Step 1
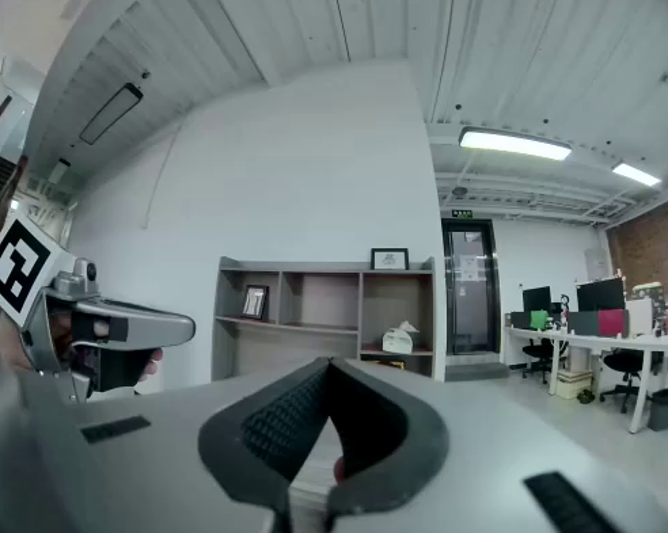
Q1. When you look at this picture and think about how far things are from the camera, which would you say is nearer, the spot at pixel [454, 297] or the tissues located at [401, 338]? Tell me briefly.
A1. The tissues located at [401, 338] sits closer.

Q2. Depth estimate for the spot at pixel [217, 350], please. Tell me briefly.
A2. Roughly 0.793 metres.

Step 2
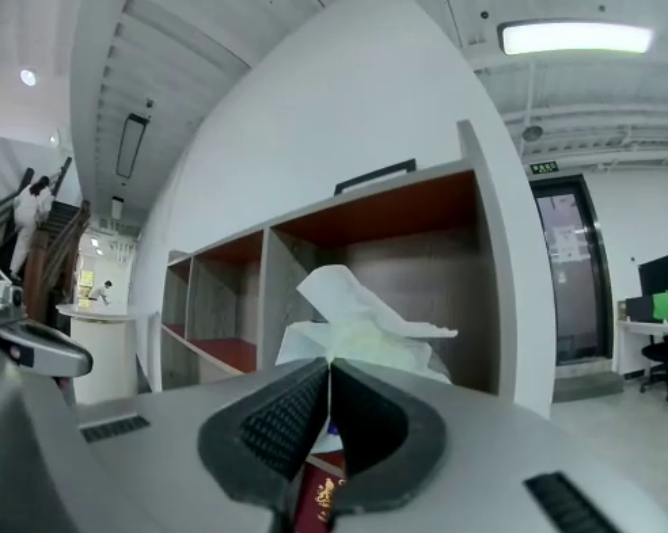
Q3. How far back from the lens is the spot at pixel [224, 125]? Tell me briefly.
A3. 0.981 metres or so.

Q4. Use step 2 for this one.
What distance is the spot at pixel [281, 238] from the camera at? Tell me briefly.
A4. 0.285 metres or so.

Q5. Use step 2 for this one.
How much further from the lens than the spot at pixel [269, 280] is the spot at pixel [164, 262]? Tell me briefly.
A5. Depth difference is 0.934 metres.

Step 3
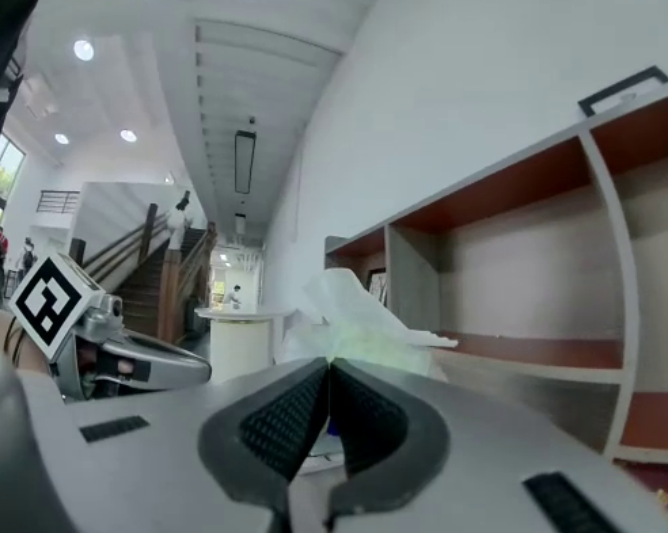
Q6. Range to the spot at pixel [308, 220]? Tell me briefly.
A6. It's about 1.351 metres away.

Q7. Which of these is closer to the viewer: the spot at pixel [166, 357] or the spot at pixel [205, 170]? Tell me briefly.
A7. the spot at pixel [166, 357]

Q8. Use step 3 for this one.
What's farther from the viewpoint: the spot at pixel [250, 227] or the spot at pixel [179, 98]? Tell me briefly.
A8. The spot at pixel [250, 227] sits farther back.

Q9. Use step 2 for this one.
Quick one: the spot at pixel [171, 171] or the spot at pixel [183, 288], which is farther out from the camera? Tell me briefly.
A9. The spot at pixel [171, 171] sits farther back.

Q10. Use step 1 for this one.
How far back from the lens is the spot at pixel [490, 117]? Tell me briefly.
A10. 1.435 metres from the camera.

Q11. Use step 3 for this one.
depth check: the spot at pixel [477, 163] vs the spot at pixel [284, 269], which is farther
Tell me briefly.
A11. It's the spot at pixel [284, 269].

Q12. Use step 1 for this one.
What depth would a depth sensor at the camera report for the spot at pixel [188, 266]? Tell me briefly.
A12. Close to 1.050 metres.

